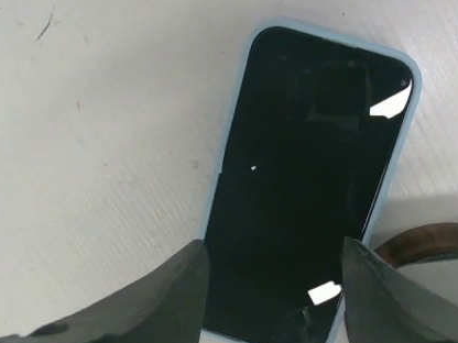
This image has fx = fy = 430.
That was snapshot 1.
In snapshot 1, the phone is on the right.
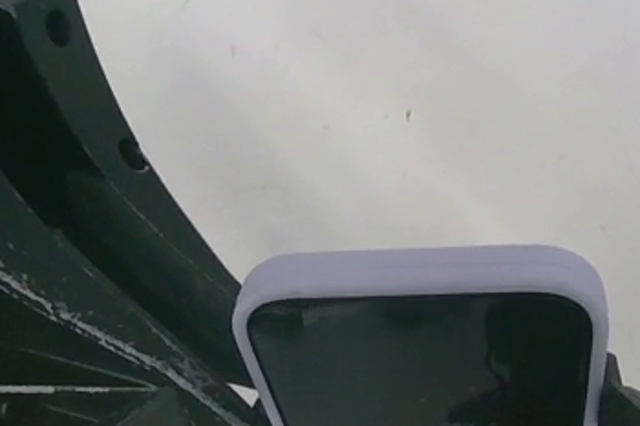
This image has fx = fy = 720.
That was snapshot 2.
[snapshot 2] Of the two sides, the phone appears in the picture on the right.
